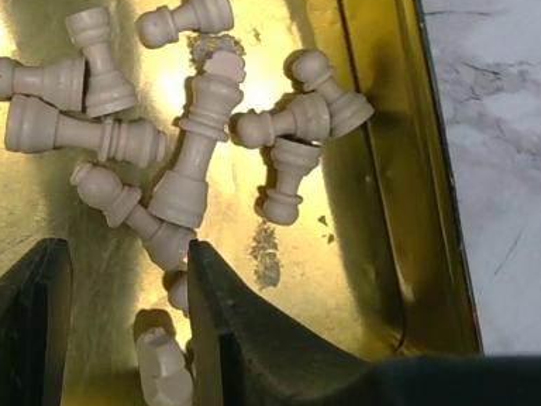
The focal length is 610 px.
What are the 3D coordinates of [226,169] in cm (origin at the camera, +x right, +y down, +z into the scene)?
(-1.5, -1.1, 20.4)

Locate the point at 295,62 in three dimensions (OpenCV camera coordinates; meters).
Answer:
(0.007, -0.045, 0.199)

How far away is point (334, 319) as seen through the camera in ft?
0.73

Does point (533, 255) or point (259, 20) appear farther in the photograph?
point (533, 255)

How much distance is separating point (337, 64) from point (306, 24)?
0.02 m

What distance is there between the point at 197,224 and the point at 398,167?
0.07 metres

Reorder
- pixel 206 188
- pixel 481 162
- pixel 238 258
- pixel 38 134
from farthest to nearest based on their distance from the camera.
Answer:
1. pixel 481 162
2. pixel 238 258
3. pixel 206 188
4. pixel 38 134

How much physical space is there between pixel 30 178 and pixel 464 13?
0.16m

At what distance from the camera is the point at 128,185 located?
0.19m

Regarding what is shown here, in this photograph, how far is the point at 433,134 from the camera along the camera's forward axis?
169mm

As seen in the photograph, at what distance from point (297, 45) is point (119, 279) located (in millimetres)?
97

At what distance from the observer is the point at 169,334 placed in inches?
8.23

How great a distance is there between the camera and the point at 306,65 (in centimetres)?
19.6

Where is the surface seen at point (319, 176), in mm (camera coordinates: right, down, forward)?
(15, -9, 213)

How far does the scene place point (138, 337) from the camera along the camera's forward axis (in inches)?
7.83

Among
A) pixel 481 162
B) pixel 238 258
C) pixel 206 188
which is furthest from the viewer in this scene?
pixel 481 162

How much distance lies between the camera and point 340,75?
0.21 m

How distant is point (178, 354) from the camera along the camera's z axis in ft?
0.65

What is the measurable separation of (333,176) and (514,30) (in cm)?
8.1

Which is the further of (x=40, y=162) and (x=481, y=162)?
(x=481, y=162)

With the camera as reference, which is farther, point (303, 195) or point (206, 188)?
point (303, 195)

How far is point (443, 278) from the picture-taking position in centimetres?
19.0

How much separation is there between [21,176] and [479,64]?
0.16 m
